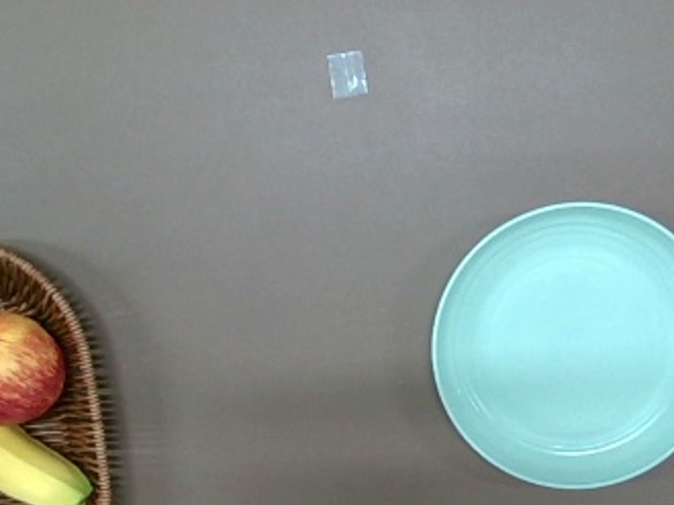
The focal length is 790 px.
what is distance of point (278, 31) to the camera
In inches, please. Roughly is fine.
22
Depth reading at the red apple? In inches, please. Roughly is fine.
21
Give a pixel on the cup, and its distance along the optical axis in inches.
Not in view.
